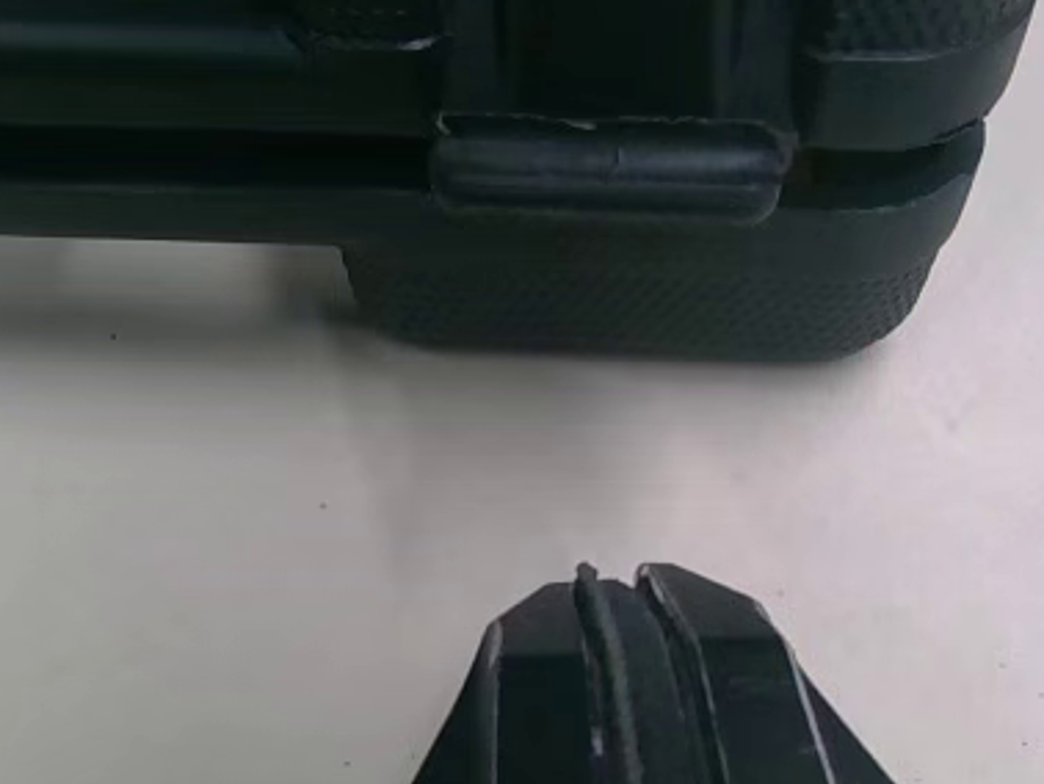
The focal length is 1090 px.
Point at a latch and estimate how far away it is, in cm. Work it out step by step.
Position in the image: (609, 158)
Edge pixels: (449, 60), (786, 74)
Apparent size = √((786 - 449)² + (74 - 60)²) = 337 px
True size ≈ 2.7 cm
Distance = focal length × true size / apparent size = 1090 × 2.7 / 337 = 8.7 cm
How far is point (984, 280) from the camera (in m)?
0.136
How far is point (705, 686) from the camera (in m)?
0.070
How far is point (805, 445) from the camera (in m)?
0.122
